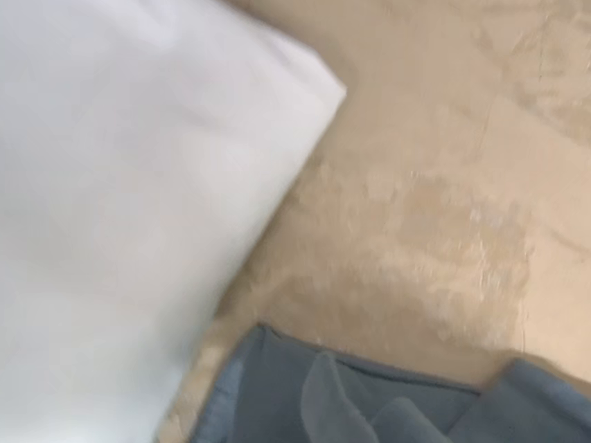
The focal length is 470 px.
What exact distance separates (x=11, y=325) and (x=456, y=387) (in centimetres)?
17.3

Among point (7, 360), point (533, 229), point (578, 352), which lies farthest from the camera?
point (533, 229)

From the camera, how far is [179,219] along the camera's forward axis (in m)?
0.179

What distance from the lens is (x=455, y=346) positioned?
0.215 meters

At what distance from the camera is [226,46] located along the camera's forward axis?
20.2cm

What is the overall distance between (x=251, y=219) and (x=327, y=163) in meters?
0.070

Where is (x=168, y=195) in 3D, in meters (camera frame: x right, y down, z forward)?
(-0.042, -0.007, 0.181)

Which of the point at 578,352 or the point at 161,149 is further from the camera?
the point at 578,352

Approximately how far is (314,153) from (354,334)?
0.292 ft

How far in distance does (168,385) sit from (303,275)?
7.8 centimetres

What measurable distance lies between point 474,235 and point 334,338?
3.46 inches

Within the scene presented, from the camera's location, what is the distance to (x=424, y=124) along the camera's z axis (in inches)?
9.86

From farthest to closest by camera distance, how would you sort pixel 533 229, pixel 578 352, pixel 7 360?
pixel 533 229, pixel 578 352, pixel 7 360

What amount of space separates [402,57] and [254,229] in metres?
0.134

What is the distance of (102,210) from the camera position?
0.590ft

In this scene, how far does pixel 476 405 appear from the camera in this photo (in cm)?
20.4

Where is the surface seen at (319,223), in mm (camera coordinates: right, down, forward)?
(13, 2, 237)

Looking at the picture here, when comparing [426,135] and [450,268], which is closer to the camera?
[450,268]

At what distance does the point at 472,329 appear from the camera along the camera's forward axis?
217 millimetres

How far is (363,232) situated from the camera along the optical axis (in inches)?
9.25

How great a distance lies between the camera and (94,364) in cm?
16.3

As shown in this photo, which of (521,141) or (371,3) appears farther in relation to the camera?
(371,3)

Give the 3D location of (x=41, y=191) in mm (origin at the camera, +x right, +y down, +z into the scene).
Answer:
(-82, -8, 183)
